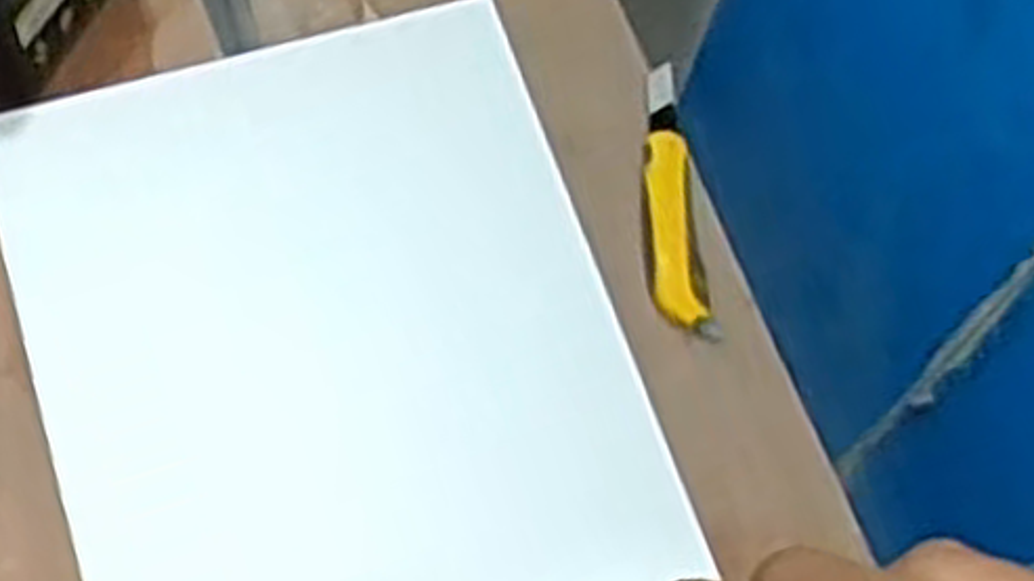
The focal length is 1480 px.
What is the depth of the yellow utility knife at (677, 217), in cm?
104.3
